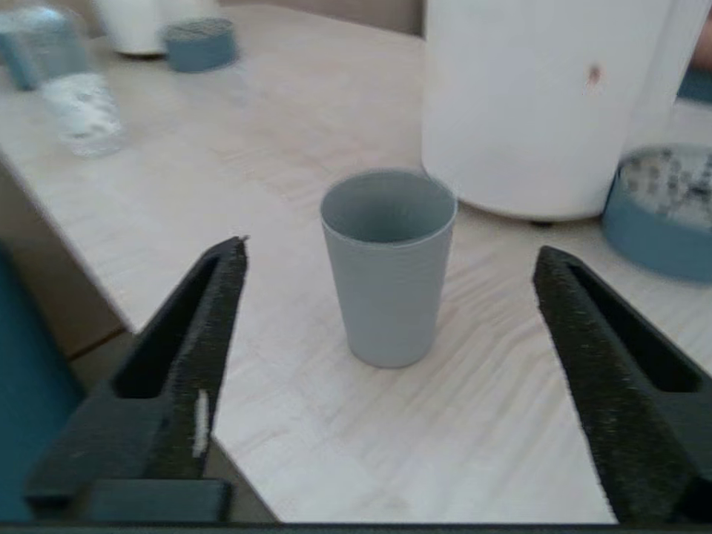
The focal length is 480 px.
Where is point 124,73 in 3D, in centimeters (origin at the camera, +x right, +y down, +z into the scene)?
(-41.3, -34.5, 85.5)

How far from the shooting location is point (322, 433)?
30.1 centimetres

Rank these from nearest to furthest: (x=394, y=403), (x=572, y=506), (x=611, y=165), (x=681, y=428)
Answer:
(x=681, y=428)
(x=572, y=506)
(x=394, y=403)
(x=611, y=165)

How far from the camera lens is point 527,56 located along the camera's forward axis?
1.152 ft

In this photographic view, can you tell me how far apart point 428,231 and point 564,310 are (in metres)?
0.201

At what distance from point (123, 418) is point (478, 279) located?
13.68 inches

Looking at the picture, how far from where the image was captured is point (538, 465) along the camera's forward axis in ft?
0.905

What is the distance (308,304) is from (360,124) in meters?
0.330

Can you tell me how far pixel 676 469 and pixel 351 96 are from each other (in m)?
0.688

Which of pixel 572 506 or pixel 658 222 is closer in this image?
pixel 572 506

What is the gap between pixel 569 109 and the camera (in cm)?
36.2

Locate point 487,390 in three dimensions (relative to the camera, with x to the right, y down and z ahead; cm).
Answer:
(8.6, 8.0, 31.7)

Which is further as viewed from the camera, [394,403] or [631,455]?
[394,403]

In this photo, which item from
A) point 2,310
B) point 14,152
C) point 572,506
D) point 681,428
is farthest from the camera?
point 2,310

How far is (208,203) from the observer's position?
52.2 cm

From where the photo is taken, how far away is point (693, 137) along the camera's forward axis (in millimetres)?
555

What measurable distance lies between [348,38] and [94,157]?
1.634ft

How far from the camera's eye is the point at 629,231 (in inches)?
15.58

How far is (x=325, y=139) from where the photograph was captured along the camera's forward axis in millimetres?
621

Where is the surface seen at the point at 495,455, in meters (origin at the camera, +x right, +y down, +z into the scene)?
(0.081, 0.110, 0.283)

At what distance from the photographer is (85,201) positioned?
552 mm

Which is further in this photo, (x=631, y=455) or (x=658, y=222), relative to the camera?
(x=658, y=222)

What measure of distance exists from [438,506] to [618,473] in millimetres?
195
